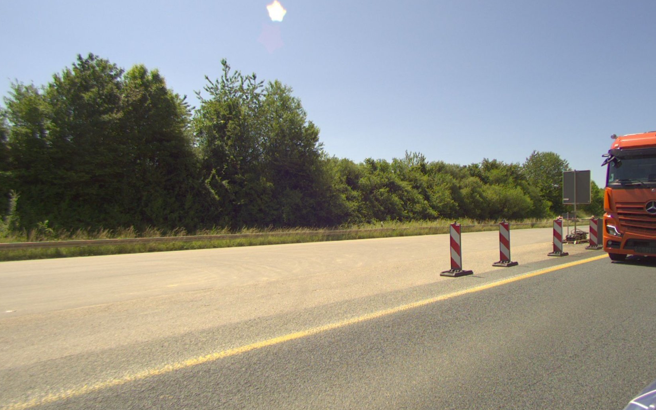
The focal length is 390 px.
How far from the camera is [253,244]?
1014 inches

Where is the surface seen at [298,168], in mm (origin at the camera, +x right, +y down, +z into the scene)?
(-2628, -3179, 35672)

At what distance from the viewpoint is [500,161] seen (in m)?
70.8

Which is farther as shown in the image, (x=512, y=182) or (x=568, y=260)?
(x=512, y=182)

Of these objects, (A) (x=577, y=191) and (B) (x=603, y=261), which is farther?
(A) (x=577, y=191)

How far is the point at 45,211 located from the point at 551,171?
8293cm

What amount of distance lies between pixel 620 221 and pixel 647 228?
0.64m

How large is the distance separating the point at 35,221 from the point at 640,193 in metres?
28.3

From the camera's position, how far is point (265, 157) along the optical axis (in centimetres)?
3467

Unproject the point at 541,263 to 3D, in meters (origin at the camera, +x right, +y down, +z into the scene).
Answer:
(5.95, 1.58, 11.00)

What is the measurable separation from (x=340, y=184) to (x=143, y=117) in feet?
61.2

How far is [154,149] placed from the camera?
28.8 metres

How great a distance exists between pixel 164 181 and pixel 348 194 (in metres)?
17.0

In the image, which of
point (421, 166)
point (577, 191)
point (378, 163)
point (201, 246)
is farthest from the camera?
point (421, 166)

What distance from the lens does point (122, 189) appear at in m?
26.5

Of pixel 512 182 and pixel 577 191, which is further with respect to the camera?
pixel 512 182

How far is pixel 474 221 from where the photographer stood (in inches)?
2061

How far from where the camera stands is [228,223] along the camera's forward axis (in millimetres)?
30720

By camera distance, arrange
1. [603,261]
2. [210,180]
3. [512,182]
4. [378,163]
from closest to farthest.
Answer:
[603,261]
[210,180]
[378,163]
[512,182]

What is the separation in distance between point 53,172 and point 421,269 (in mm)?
24657

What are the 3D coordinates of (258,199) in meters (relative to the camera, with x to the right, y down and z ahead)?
(-5.72, -0.42, 32.25)

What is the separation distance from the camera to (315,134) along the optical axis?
3918 cm

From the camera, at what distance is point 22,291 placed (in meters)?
8.69
